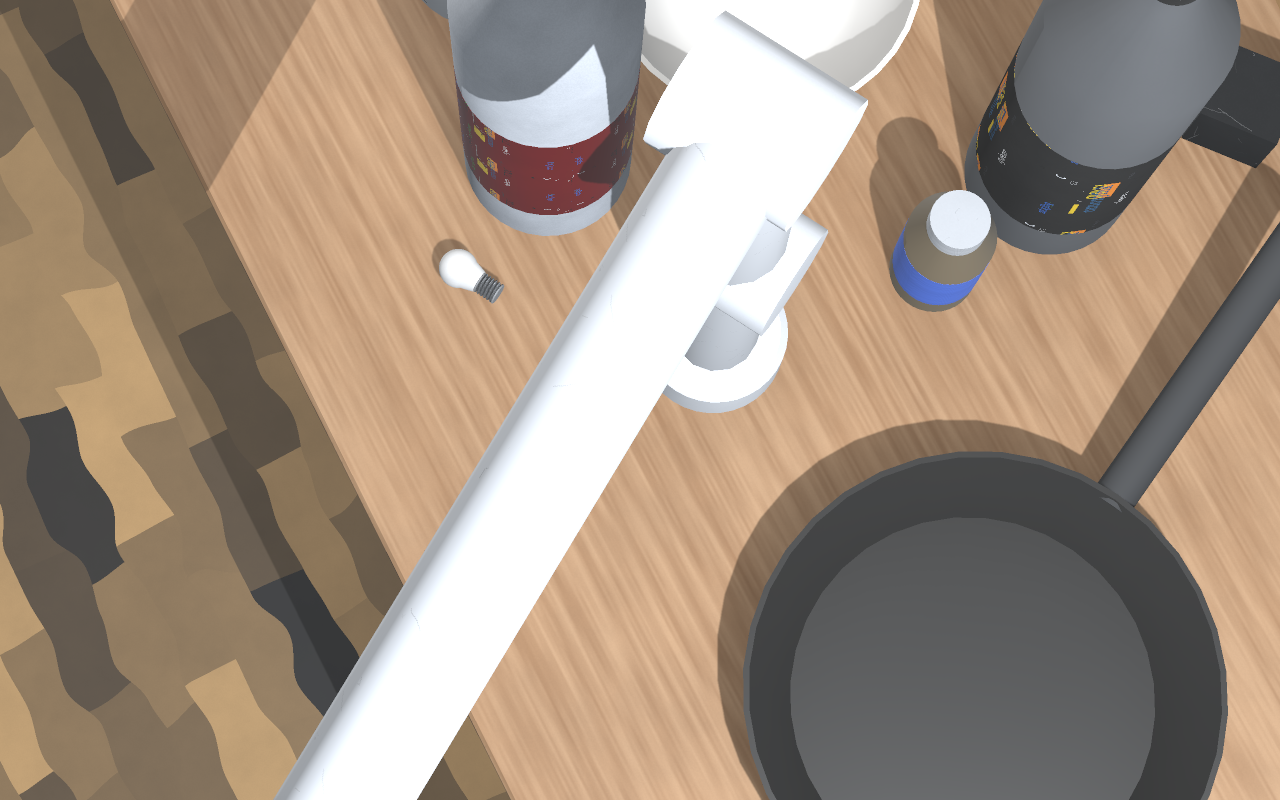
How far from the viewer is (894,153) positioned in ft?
4.571

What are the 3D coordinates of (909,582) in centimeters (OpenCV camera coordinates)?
(13.8, 9.3, 134.2)

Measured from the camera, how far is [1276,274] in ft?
4.309

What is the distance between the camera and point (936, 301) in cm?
135.4

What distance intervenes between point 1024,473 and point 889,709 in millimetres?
137

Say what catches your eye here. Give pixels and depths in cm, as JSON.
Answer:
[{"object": "cube", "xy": [1242, 111], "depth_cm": 135.9}]

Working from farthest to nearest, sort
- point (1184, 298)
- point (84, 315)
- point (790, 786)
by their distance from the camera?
point (84, 315), point (1184, 298), point (790, 786)

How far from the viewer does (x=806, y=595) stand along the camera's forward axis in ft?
4.358

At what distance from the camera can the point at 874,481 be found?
4.300ft

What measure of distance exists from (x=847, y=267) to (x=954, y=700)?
0.233 m

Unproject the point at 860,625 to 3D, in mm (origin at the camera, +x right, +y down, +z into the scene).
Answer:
(112, 115, 1337)

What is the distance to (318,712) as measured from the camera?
80.55 inches

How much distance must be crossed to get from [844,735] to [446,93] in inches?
15.61

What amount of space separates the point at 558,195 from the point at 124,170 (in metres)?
0.912

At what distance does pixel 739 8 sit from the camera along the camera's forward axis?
1.403 metres

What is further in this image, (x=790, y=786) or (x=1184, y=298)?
(x=1184, y=298)

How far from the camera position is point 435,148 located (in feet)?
4.547

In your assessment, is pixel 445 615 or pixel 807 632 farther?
pixel 807 632
